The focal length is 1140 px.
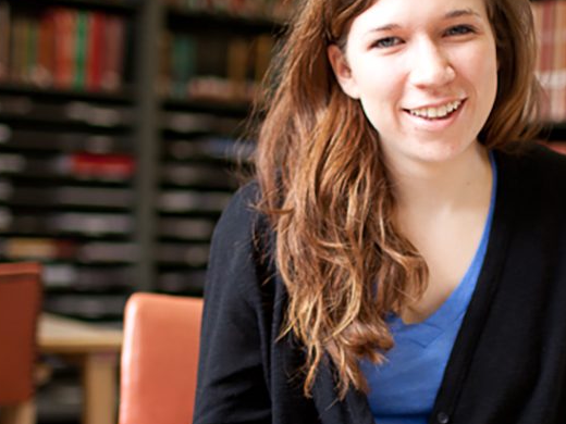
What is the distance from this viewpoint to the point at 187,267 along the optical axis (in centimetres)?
486

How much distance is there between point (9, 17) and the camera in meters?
4.50

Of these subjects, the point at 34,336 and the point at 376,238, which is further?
the point at 34,336

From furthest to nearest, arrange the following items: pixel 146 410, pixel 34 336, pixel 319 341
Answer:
1. pixel 34 336
2. pixel 146 410
3. pixel 319 341

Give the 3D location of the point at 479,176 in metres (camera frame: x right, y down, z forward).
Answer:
(0.25, -0.05, 1.46)

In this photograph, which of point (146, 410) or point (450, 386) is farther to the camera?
point (146, 410)

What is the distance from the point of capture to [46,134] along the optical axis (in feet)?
15.0

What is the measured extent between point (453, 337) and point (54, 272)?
3.39m

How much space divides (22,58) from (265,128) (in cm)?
318

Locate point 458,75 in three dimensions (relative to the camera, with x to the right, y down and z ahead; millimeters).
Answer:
(202, -157, 1310)

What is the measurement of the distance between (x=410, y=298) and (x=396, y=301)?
0.08 feet

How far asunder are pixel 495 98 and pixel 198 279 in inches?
136

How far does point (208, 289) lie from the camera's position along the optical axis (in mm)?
1407

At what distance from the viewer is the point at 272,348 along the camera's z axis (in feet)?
4.38

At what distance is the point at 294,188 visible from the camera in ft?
4.63

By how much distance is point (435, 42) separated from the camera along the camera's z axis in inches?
52.1

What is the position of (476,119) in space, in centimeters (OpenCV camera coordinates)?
(23, -11, 133)

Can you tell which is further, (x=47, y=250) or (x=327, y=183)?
(x=47, y=250)

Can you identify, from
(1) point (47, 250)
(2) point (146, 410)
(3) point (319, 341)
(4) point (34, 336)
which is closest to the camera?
(3) point (319, 341)

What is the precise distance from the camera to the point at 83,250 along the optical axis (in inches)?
183

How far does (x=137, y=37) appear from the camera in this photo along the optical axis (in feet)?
15.5

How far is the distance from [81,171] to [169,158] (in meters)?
0.39

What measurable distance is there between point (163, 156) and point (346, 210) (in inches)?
136
